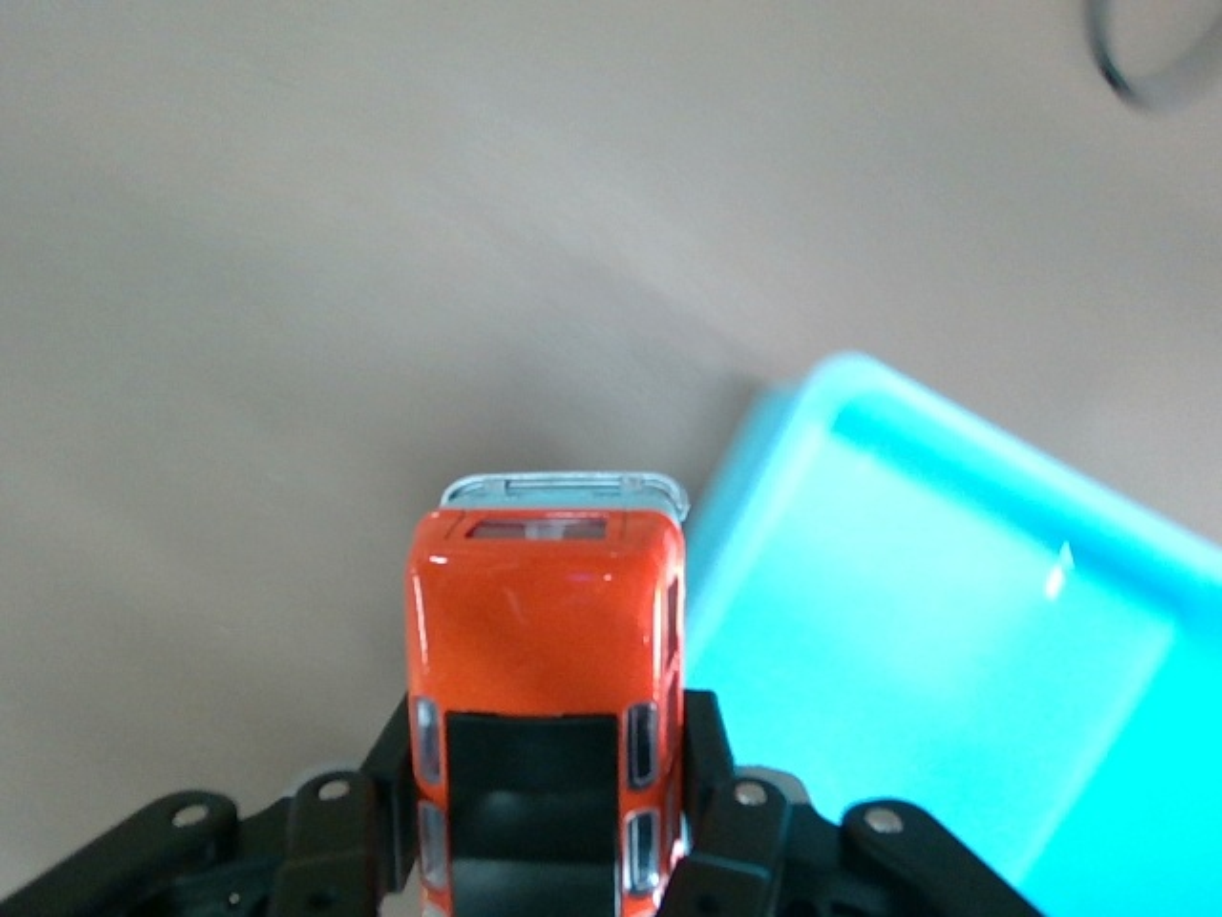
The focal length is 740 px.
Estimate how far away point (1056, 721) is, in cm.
33.7
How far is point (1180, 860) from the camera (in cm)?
28.9
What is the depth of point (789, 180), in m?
0.307
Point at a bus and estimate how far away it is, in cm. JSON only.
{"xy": [545, 577], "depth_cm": 10.9}
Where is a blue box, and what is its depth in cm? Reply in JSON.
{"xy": [936, 621], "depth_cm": 33.0}
